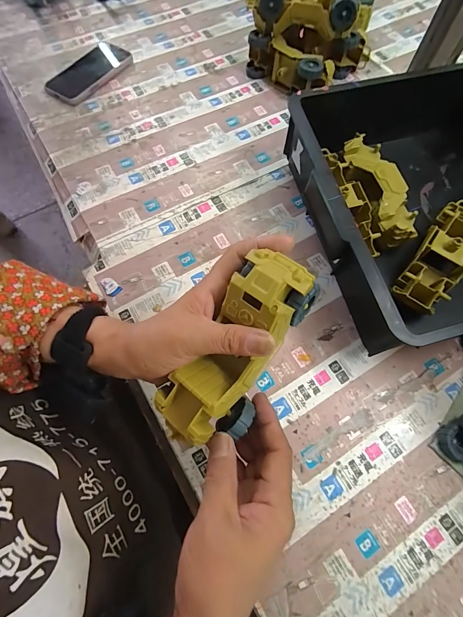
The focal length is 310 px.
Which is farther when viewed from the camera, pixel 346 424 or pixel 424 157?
pixel 424 157

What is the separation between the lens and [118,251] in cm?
43.0

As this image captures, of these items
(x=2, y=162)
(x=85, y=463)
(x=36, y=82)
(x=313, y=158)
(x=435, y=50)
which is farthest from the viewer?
(x=2, y=162)

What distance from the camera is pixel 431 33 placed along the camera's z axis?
472 millimetres

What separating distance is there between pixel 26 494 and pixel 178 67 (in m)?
0.696

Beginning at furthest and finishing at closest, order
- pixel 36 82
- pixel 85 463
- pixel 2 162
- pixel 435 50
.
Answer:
pixel 2 162, pixel 36 82, pixel 435 50, pixel 85 463

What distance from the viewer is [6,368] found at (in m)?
0.277

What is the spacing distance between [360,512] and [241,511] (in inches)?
7.23

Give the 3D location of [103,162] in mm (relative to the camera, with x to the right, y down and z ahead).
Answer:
(-201, -229, 494)

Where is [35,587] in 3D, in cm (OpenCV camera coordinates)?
(-12.4, 17.6, 19.9)

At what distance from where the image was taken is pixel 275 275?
228 mm

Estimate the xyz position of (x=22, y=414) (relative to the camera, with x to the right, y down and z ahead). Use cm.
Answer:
(-18.9, 9.6, 28.4)

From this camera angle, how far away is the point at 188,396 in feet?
0.828

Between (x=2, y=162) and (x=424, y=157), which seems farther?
(x=2, y=162)

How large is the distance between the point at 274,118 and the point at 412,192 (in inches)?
9.95

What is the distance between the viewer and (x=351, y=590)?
1.005 feet

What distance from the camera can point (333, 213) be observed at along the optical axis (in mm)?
345

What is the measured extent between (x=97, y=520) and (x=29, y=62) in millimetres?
766

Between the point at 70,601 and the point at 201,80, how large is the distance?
2.332 ft

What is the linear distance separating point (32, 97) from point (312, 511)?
2.516 ft

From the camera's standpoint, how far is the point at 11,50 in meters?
0.603

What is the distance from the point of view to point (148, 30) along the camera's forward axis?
2.109 ft

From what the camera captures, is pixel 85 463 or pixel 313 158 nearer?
pixel 85 463
